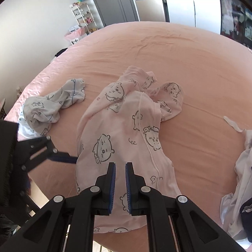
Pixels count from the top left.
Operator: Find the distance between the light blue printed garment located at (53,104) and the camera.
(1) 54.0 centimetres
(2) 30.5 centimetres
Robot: (2) 30.5 centimetres
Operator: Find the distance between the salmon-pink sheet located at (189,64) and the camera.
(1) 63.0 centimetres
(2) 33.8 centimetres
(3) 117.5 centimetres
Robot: (2) 33.8 centimetres
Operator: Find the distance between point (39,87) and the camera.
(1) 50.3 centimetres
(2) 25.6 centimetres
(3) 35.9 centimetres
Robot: (1) 50.3 centimetres
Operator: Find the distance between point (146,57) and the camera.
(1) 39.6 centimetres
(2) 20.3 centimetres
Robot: (1) 39.6 centimetres
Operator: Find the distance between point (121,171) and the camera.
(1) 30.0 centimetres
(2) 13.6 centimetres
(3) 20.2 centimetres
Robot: (2) 13.6 centimetres
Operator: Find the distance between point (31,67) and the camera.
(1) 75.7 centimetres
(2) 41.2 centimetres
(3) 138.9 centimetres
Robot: (3) 138.9 centimetres
